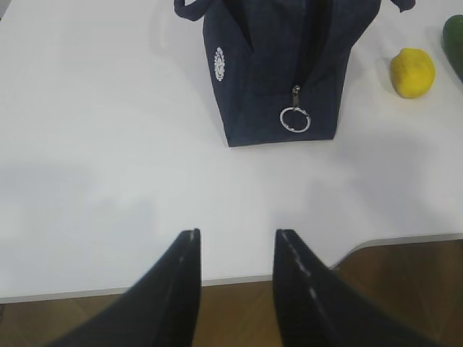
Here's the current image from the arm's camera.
Input: If you had to nudge the lemon at (x=412, y=68) out of the gripper's reach, which direction, left or right, in the camera frame would you nudge it?
Output: right
Input: Which side of the lemon at (x=412, y=68) is its near side to the gripper, left or right, as the camera sees it?
Output: left
